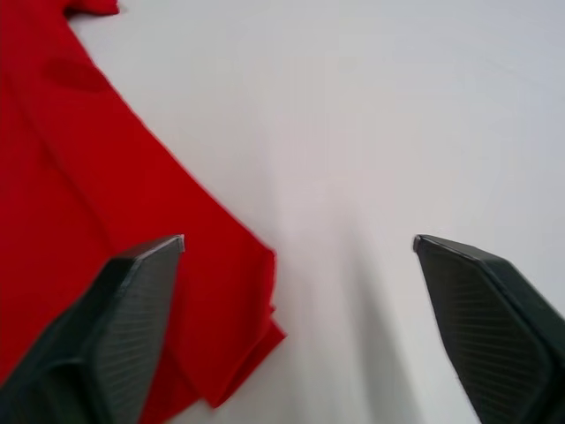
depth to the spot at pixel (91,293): 63 mm
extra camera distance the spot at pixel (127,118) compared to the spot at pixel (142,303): 96 mm
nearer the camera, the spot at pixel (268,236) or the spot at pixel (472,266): the spot at pixel (472,266)
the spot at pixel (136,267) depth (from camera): 70 mm
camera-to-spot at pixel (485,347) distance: 67 mm
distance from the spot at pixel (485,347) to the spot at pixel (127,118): 168 mm
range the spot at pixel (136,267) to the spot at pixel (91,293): 10 mm
